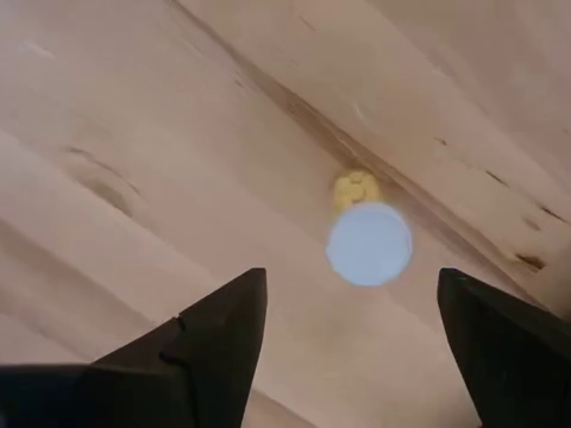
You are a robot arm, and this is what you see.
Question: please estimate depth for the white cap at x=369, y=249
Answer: It's about 0.117 m away.

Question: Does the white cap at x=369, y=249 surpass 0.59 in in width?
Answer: Yep

